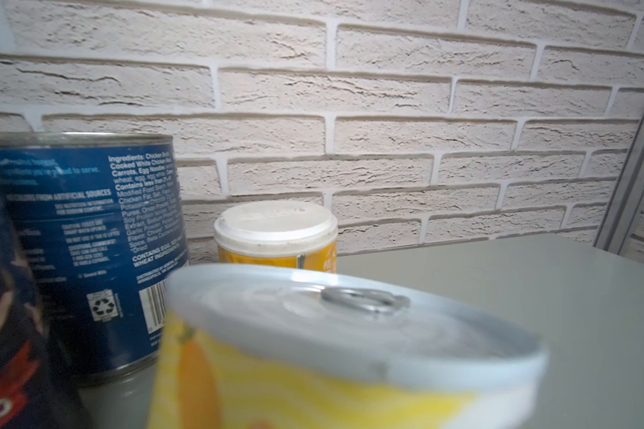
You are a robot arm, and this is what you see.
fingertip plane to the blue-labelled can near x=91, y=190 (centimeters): 4.5
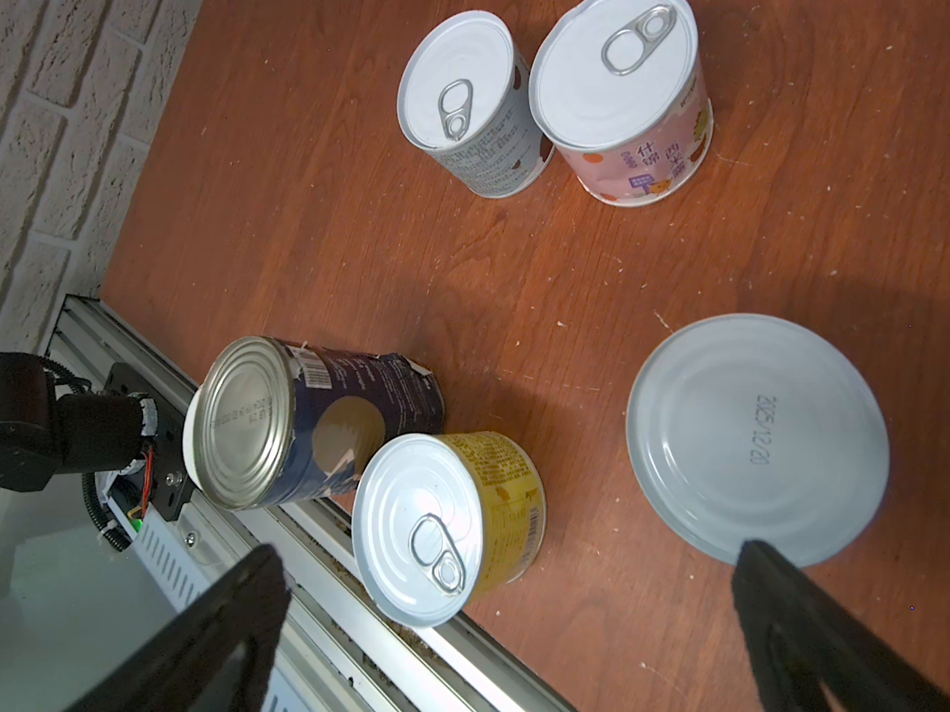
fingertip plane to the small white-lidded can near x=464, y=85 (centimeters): 20.5
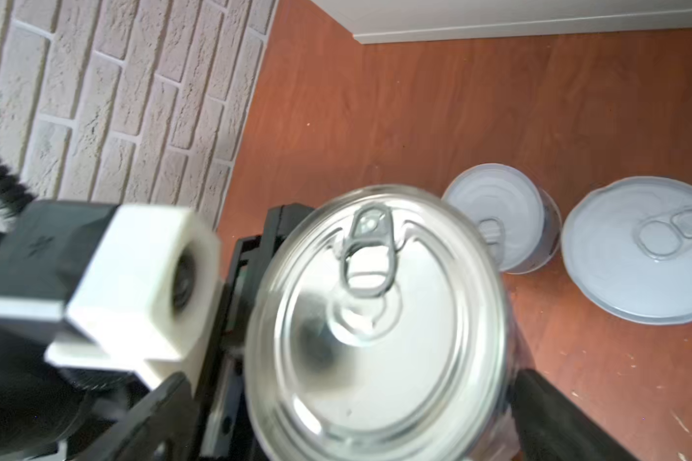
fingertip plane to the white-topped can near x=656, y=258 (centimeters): 8.2
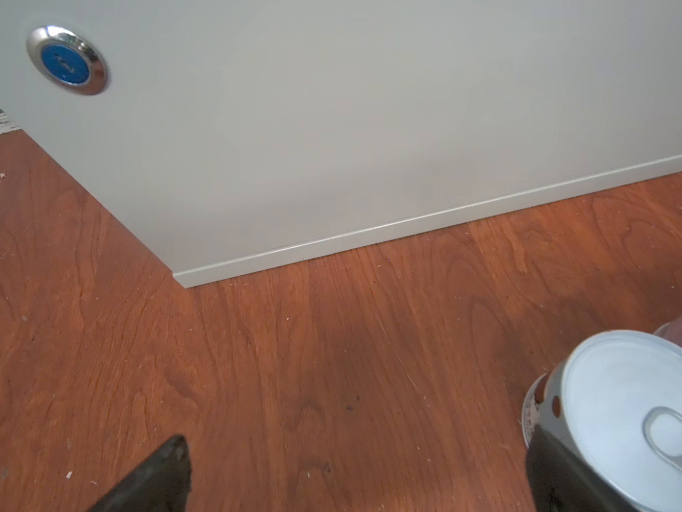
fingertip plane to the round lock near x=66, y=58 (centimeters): 10.2
